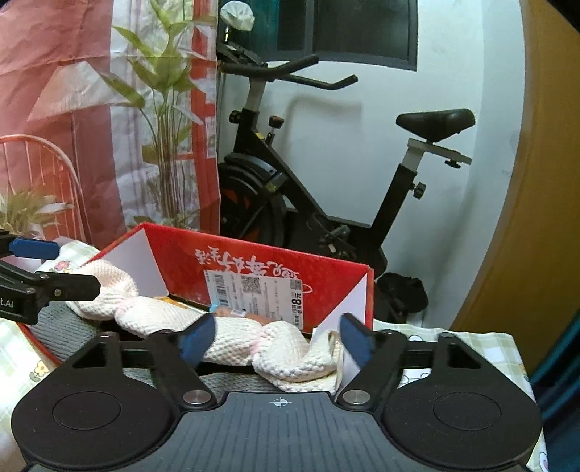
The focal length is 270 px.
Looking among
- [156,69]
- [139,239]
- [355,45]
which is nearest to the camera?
[139,239]

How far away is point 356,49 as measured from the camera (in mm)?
937

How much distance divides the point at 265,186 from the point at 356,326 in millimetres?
907

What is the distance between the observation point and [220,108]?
1.055m

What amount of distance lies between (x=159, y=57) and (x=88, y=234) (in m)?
0.529

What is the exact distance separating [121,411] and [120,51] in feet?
2.543

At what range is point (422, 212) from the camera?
1011 millimetres

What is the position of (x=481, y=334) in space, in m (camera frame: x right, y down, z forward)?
(0.351, 0.139, 0.351)

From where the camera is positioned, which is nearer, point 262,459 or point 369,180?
point 262,459

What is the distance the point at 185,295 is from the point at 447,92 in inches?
43.39

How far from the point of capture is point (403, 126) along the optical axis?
67.4 centimetres

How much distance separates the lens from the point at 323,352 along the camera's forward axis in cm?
15.3

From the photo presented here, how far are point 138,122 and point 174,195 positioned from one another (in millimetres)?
278

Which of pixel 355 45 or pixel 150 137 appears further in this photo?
pixel 355 45

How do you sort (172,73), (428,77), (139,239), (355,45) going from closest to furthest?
(139,239) → (172,73) → (428,77) → (355,45)

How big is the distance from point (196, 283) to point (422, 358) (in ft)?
1.074

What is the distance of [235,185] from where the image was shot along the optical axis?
1044 millimetres

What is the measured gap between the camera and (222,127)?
1.029 metres

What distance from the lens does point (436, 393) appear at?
0.051 meters

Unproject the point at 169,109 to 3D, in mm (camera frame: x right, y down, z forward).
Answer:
(-320, -428, 676)

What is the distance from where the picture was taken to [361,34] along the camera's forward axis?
2.903 ft

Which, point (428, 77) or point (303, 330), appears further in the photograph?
point (428, 77)

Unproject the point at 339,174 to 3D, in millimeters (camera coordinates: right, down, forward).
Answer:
(271, -341, 1121)
